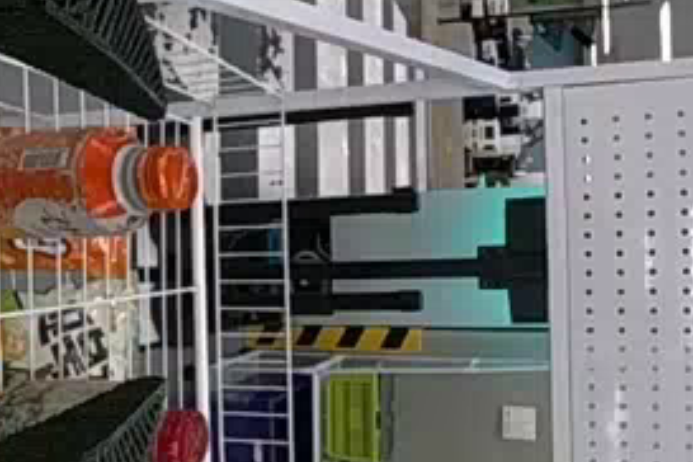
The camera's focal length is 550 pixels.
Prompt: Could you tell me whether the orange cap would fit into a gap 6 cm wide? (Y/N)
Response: Y.

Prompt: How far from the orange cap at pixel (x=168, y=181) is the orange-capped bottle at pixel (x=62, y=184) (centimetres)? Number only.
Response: 5.6

